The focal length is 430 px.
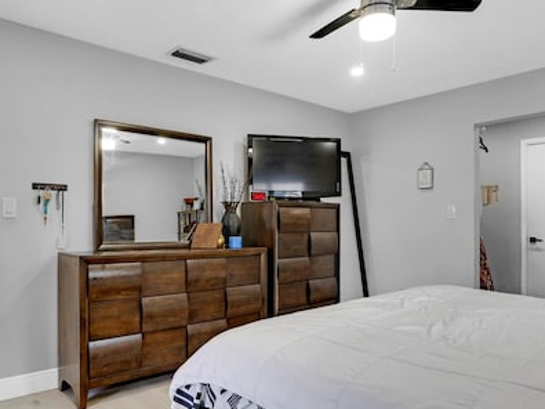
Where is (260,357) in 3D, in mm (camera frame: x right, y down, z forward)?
(-41, 509, 1414)

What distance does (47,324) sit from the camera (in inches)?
110

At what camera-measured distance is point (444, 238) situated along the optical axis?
13.9ft

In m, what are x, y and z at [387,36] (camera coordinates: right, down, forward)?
(0.54, -0.80, 2.08)

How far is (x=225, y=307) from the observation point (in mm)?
3105

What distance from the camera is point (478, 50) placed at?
3.27 meters

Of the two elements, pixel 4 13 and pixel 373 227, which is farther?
pixel 373 227

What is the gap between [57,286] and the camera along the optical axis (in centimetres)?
285

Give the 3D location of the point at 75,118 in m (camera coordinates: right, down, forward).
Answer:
(-1.38, -0.60, 2.99)

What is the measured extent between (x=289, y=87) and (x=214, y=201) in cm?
134

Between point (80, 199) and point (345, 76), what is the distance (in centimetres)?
243

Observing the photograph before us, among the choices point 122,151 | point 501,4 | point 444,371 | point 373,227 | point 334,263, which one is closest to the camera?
point 444,371

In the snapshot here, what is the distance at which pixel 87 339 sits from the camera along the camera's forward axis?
2473mm

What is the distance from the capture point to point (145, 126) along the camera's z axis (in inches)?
132

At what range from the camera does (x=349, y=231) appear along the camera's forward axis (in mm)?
4915

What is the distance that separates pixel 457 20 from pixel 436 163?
1796 mm

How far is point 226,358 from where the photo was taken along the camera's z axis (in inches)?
59.3

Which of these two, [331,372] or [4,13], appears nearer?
[331,372]

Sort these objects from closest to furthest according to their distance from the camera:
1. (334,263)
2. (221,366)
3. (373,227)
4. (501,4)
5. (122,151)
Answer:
(221,366), (501,4), (122,151), (334,263), (373,227)

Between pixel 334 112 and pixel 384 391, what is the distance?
4.17 m

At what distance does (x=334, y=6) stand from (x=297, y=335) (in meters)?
1.94

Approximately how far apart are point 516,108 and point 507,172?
1.40 meters

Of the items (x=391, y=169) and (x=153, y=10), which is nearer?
(x=153, y=10)
